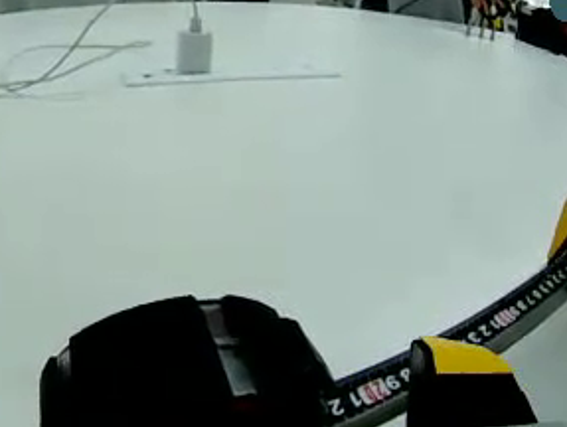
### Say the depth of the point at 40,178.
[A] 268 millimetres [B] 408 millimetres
A

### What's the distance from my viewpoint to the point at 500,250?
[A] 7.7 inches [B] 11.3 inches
B

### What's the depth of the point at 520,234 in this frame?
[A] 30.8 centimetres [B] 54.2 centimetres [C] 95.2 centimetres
A

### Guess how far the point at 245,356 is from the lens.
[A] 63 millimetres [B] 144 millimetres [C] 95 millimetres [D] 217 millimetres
C

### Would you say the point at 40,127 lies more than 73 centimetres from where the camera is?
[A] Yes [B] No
B

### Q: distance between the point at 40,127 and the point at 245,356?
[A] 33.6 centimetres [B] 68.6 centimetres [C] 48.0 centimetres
A

